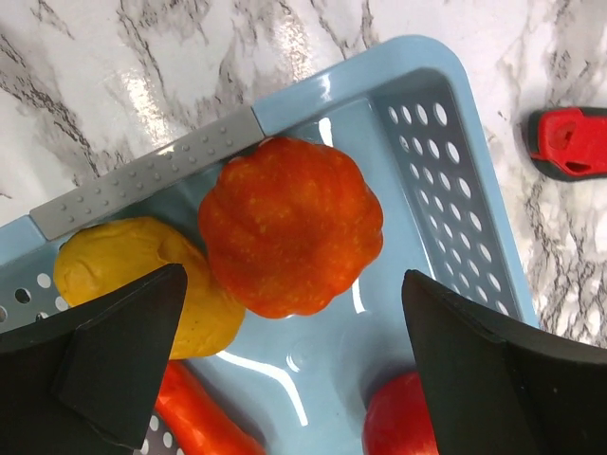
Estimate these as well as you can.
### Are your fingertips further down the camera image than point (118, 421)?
No.

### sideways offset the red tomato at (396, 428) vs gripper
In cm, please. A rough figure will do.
Roughly 6 cm to the right for the red tomato at (396, 428).

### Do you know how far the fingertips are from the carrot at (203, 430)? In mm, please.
approx 126 mm

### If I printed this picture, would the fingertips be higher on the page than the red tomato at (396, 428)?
Yes.

